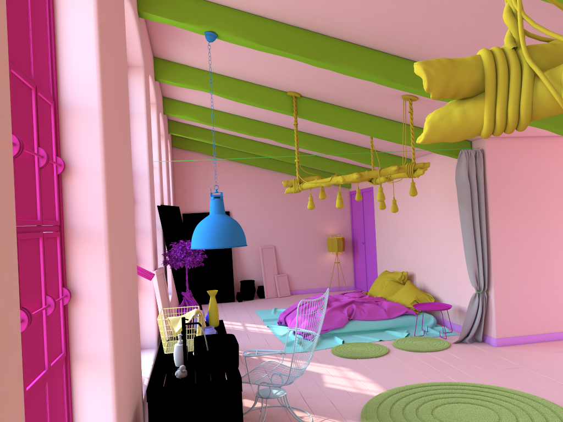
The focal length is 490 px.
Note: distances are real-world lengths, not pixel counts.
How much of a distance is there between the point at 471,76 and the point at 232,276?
1102 cm

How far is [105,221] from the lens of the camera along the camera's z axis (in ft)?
7.58

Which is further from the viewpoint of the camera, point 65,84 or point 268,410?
point 268,410

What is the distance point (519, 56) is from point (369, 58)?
3.91 meters

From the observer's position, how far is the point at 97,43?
232 cm

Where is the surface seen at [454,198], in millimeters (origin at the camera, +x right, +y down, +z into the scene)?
(2737, -293, 7694)

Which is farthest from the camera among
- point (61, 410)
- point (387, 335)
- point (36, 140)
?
point (387, 335)

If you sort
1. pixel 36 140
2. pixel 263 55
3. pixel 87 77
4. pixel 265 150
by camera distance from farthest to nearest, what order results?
pixel 265 150
pixel 263 55
pixel 87 77
pixel 36 140

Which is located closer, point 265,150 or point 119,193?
point 119,193

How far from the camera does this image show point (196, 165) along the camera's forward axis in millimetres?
12047

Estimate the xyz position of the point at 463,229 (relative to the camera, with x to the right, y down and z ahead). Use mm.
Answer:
(2583, 181, 6910)

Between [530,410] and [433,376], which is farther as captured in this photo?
[433,376]

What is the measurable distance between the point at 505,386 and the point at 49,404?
4839mm

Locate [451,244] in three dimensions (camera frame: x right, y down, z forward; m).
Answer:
(2.74, 0.45, 7.86)

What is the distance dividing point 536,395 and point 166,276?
4.73 metres

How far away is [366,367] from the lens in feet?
20.2

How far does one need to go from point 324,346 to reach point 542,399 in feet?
10.4

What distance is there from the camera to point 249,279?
12.1 metres

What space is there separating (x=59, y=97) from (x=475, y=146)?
6177 mm

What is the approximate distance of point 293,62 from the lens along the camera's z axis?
5.53 m

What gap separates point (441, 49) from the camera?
447 cm

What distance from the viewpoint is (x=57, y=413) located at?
82.6 inches

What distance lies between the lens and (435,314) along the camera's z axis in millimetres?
8512
